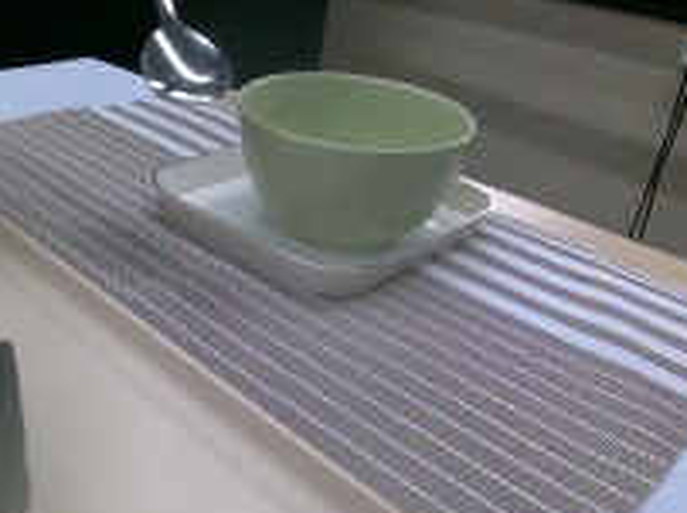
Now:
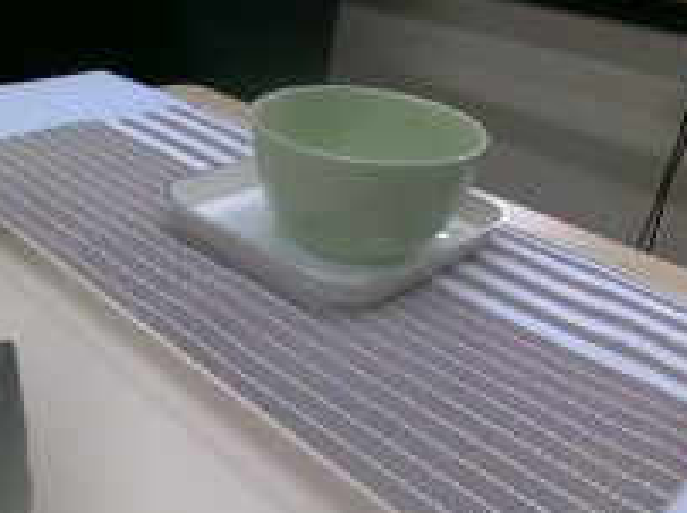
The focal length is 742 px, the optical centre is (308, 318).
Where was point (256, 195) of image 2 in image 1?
[244, 182]
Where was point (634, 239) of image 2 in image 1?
[624, 229]
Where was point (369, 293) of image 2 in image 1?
[355, 281]
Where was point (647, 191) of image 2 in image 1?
[638, 181]
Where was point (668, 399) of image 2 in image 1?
[654, 386]
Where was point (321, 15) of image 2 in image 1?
[312, 2]
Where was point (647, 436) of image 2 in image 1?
[633, 423]
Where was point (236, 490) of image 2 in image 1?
[220, 478]
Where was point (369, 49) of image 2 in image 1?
[361, 36]
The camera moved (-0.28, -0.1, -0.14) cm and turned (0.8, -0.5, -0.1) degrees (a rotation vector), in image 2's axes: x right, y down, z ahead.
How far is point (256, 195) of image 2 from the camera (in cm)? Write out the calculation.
In image 1: (244, 182)
Lens distortion: small
With the camera's turn undone = (244, 182) rotated by (-0.8, 0.5, 0.1) degrees = (251, 193)
Shift in x = 251 − 256 = -5 px, too small to triangulate
Depth by eye ≈ 44.3 cm
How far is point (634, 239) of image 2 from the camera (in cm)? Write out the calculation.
In image 1: (624, 229)
Lens distortion: small
With the camera's turn undone = (624, 229) rotated by (-0.8, 0.5, 0.1) degrees = (631, 240)
Shift in x = 631 − 634 = -3 px, too small to triangulate
Depth by eye ≈ 150.5 cm
